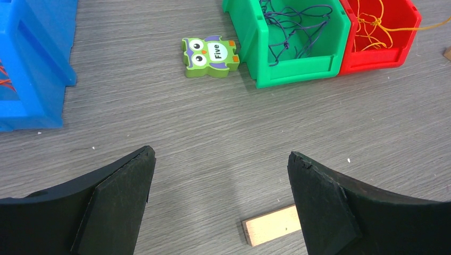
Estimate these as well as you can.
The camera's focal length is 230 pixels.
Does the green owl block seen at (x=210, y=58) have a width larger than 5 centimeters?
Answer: Yes
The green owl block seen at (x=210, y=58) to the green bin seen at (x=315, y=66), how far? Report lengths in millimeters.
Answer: 133 millimeters
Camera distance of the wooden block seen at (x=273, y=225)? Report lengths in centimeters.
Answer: 23.6 centimeters
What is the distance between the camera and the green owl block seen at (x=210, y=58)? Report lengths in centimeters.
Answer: 28.8 centimeters
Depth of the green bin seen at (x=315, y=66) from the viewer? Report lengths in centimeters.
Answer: 29.1 centimeters
